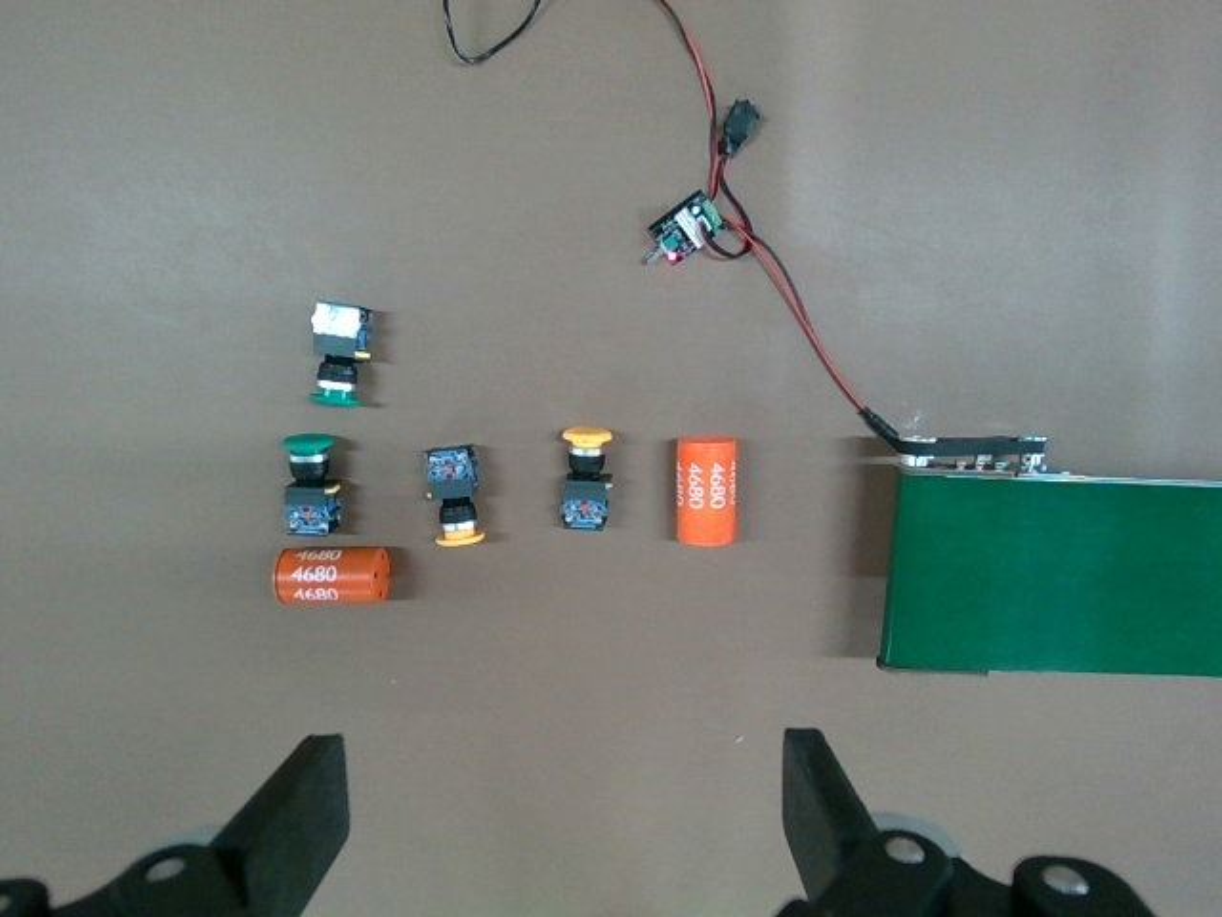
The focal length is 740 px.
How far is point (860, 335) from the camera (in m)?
0.586
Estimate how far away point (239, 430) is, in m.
0.603
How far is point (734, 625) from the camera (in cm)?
62.9
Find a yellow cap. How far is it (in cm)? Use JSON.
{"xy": [583, 438], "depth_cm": 57.2}
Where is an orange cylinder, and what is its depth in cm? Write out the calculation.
Location: (707, 459)
Edge pixels: (706, 436), (706, 545)
Size in the image = 545 − 436 = 109 px
Real size ≈ 8.4 cm
Depth = focal length × real size / size in the image = 740 × 8.4 / 109 = 57.0 cm
